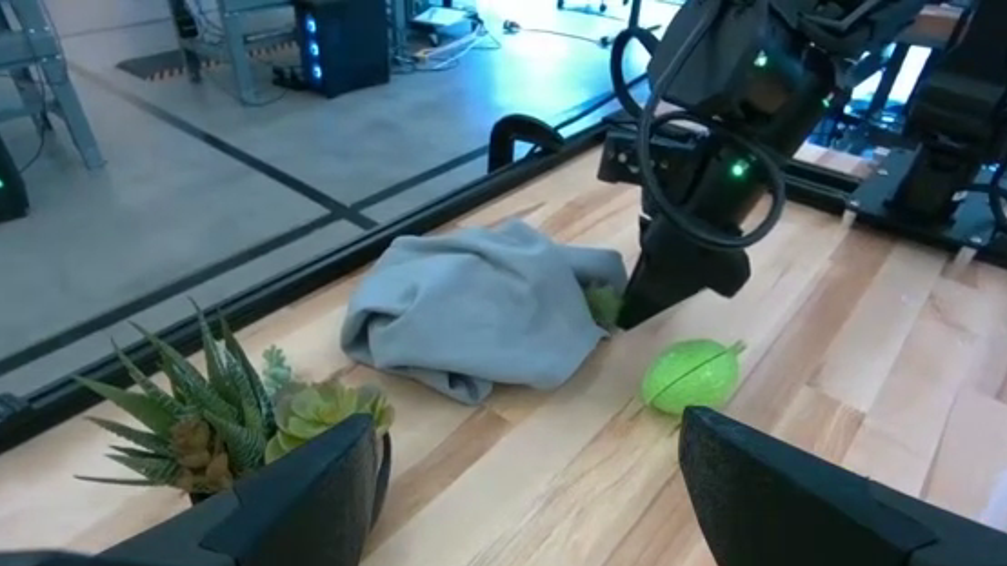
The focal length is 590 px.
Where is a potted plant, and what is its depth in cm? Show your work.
Location: (233, 417)
Opposite edges: (112, 402), (390, 410)
Apparent size = sqrt((390 - 112)^2 + (410 - 402)^2) = 278 px
True size: about 13.3 cm
Depth = focal length * true size / apparent size = 590 * 13.3 / 278 = 28.2 cm
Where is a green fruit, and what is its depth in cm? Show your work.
Location: (693, 373)
Opposite edges: (644, 377), (738, 377)
Apparent size = 738 - 644 = 94 px
True size: about 6.1 cm
Depth = focal length * true size / apparent size = 590 * 6.1 / 94 = 38.3 cm
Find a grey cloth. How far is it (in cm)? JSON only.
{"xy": [468, 319], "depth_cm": 41.2}
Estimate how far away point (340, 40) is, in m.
3.290
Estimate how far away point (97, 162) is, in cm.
268.0
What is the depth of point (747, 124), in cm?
33.7
